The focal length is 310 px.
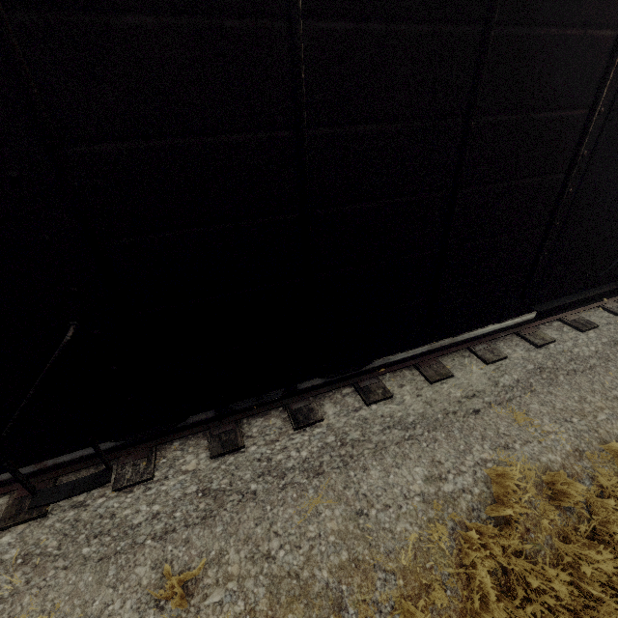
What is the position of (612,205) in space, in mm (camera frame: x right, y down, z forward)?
(3307, -1131, 3365)

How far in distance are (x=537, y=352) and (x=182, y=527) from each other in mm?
5478

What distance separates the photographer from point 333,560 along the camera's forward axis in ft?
9.60

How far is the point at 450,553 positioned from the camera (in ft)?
9.97

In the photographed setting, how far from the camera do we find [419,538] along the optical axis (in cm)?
309

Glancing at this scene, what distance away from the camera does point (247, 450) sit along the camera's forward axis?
3.73m

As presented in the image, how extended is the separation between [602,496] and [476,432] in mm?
1364

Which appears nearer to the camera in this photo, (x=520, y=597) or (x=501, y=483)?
(x=520, y=597)

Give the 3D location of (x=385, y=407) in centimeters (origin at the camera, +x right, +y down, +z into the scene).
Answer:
(104, 132, 417)

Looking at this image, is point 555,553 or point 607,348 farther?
point 607,348

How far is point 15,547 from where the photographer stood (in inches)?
118

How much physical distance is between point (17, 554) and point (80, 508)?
54 cm

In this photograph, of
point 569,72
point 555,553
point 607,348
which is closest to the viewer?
point 569,72

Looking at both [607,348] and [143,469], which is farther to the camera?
[607,348]

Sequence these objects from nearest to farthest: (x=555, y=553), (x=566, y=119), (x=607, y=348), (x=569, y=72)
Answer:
(x=569, y=72) → (x=566, y=119) → (x=555, y=553) → (x=607, y=348)

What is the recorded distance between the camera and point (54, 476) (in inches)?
137

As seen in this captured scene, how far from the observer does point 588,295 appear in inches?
155

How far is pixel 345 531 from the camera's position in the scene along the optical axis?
310cm

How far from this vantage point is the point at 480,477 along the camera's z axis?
11.5 ft

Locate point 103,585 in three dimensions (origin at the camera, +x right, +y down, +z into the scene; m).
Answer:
(-1.87, 2.53, 2.82)

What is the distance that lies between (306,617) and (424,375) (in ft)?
10.1

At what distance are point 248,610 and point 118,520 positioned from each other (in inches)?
62.2

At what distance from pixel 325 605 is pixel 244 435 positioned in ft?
6.02
